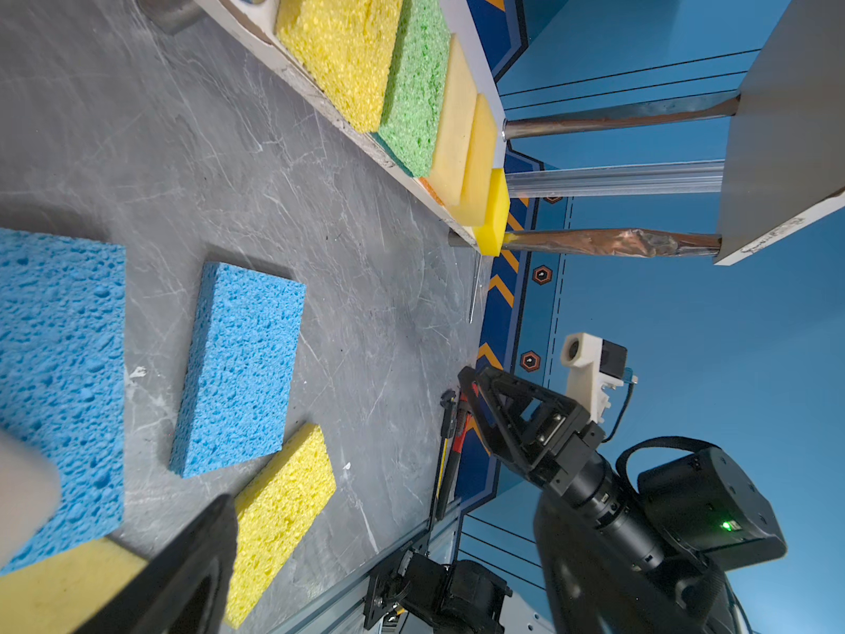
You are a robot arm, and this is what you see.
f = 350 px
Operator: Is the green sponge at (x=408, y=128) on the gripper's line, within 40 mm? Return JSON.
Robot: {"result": false}
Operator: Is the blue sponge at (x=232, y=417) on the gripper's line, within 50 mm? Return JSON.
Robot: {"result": false}
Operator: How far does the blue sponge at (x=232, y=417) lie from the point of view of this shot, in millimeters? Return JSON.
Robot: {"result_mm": 229}
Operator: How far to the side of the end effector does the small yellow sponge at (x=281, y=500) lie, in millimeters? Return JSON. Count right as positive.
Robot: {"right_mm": -80}
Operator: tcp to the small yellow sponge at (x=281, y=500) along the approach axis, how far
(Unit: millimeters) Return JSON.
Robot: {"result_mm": 126}
